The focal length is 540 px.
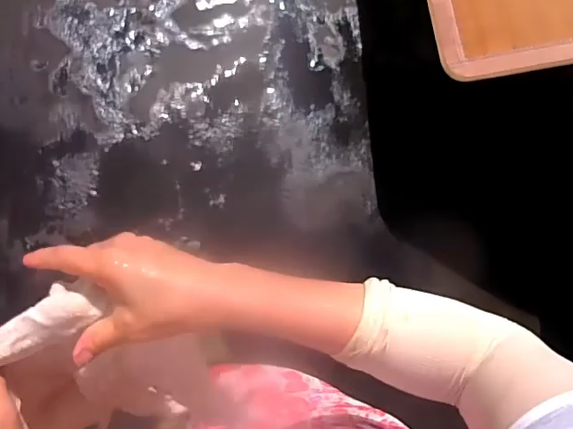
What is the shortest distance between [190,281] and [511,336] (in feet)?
0.732

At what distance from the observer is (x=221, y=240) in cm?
134.2

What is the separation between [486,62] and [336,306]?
0.919 metres

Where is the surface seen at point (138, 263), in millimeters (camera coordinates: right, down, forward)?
(-95, 32, 341)

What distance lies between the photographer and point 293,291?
1.183 ft

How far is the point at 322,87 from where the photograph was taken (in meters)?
1.511

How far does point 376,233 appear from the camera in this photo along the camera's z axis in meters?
1.413

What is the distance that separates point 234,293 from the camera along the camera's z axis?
0.352 meters

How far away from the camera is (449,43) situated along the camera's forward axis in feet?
3.877

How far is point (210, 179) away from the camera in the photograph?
1.372 meters

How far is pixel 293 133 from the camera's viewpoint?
1.447m

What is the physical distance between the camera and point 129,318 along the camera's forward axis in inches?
13.53

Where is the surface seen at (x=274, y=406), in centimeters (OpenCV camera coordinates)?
(-1.3, 21.7, 58.5)

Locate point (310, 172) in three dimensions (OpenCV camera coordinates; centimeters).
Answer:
(6.4, -10.9, 141.3)
